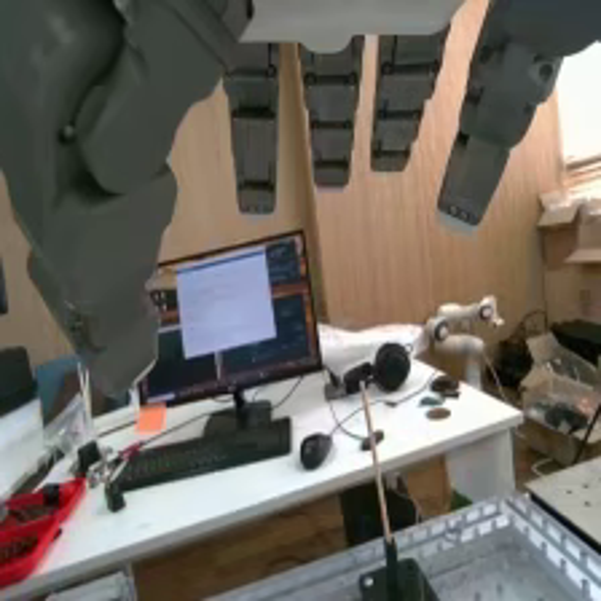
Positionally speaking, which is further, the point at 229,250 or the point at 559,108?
the point at 559,108

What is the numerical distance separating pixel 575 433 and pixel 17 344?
3.43m

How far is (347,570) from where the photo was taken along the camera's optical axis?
432mm

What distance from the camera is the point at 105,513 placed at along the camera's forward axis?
0.79 metres

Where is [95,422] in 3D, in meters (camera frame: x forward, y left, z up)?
(1.342, 0.769, -0.342)

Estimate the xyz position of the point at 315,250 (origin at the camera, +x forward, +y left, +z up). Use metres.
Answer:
(2.798, -0.083, 0.277)

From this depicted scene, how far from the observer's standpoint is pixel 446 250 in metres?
2.85

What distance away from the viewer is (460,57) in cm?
286.9

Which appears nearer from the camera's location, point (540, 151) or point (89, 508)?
point (89, 508)

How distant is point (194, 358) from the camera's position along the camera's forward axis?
107.9 cm

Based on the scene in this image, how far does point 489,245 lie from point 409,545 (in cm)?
287.1

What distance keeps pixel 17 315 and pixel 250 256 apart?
92.66 inches

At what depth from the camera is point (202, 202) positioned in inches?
107.95

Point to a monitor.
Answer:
(232,320)

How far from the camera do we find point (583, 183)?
290.5 cm

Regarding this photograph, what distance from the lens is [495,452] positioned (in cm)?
81.1

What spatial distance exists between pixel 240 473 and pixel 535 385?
77.28 inches

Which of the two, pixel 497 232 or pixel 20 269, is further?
pixel 497 232
